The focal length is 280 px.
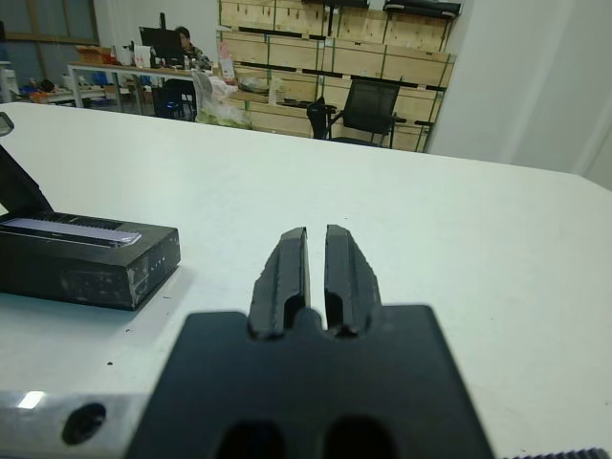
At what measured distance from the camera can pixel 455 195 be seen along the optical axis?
400 mm

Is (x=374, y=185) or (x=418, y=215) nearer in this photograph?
(x=418, y=215)

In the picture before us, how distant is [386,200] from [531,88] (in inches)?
104.41

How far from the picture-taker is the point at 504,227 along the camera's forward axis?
322 mm

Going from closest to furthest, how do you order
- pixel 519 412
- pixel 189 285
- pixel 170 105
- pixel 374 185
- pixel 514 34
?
1. pixel 519 412
2. pixel 189 285
3. pixel 374 185
4. pixel 514 34
5. pixel 170 105

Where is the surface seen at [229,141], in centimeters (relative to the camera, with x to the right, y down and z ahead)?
(-16.4, -19.9, 54.1)

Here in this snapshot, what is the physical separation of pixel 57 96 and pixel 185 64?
1.57m

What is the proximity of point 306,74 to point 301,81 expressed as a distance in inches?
3.07

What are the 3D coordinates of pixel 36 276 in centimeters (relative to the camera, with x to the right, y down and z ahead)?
(-15.7, 1.8, 15.6)

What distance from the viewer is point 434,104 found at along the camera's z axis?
2.50 m

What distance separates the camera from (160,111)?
3.33 m

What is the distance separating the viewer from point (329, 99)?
2.69m

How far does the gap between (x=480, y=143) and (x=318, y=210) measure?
266.4cm

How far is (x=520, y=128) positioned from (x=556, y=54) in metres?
0.54

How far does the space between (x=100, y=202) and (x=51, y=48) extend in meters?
5.05

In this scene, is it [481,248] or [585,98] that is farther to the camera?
[585,98]

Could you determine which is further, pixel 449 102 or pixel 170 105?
pixel 170 105

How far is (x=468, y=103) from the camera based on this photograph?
2.33 m

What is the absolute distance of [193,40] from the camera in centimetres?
342.3

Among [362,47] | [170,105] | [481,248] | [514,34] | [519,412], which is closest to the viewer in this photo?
[519,412]

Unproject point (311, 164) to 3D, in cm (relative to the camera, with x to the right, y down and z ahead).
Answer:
(-0.8, -12.9, 45.6)

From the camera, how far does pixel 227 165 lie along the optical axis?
0.41m

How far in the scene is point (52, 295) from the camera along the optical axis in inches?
6.33
